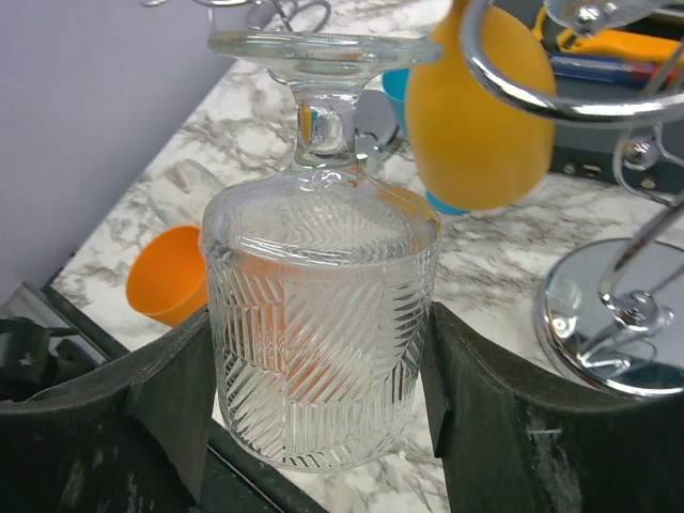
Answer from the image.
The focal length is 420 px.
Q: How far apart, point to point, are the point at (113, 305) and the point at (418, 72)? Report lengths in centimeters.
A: 55.3
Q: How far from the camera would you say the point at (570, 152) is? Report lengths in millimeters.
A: 409
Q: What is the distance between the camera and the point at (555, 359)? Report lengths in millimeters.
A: 349
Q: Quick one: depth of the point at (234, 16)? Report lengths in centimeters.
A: 83.8
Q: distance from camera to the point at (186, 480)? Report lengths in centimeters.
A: 10.7
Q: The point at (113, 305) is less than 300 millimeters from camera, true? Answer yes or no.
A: No.
